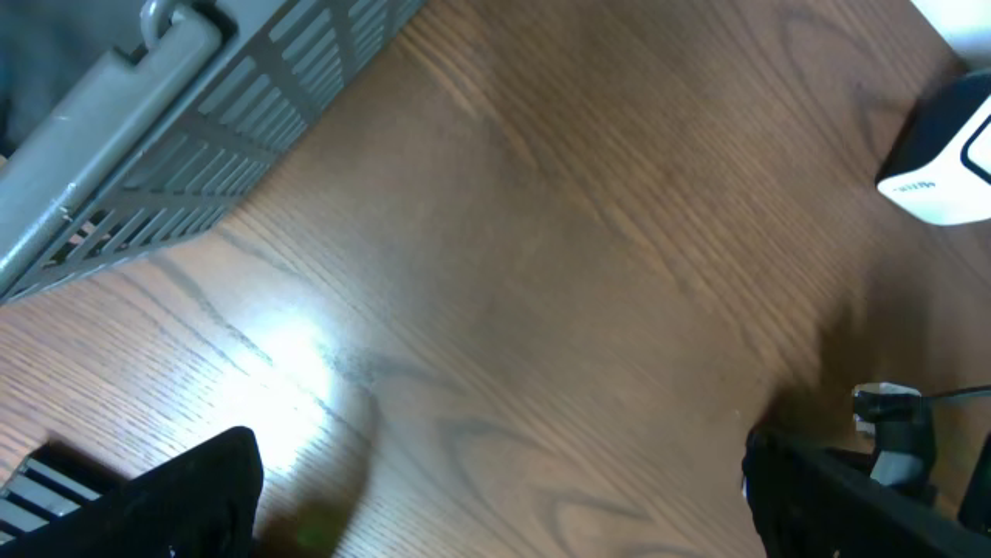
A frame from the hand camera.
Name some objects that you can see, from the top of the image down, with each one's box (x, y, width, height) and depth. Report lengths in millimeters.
- gray plastic basket: [0, 0, 423, 302], 163 mm
- white and black device: [876, 71, 115, 155], 424 mm

